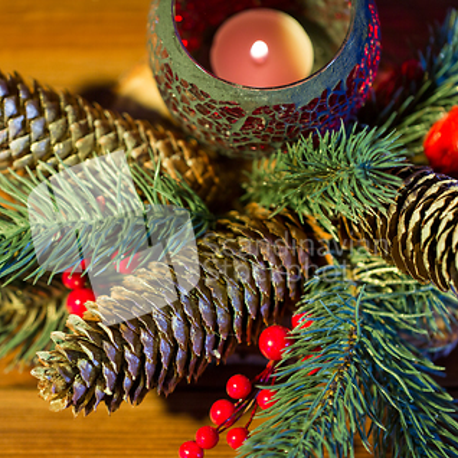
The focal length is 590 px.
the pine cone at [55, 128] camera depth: 9 inches
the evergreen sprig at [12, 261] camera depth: 8 inches
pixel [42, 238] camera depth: 8 inches
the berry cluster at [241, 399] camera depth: 9 inches
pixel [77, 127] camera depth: 9 inches
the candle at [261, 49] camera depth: 9 inches
